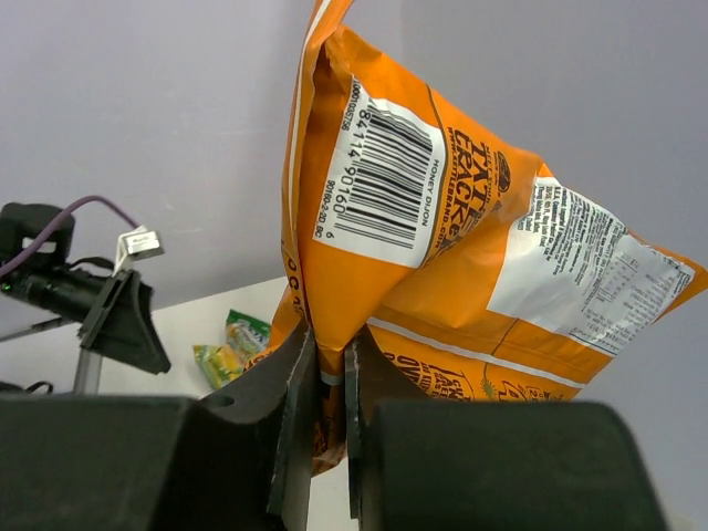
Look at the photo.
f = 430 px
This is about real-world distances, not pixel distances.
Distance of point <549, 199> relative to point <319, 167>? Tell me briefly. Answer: approx 10.8 centimeters
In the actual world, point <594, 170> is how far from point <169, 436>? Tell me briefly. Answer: Straight line: 55.4 centimeters.
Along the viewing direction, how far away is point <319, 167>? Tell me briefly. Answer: It's about 11.4 centimeters away.
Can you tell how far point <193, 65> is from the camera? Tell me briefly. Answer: Maybe 71.7 centimeters.
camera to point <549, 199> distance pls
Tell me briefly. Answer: It's roughly 17.6 centimeters from the lens.
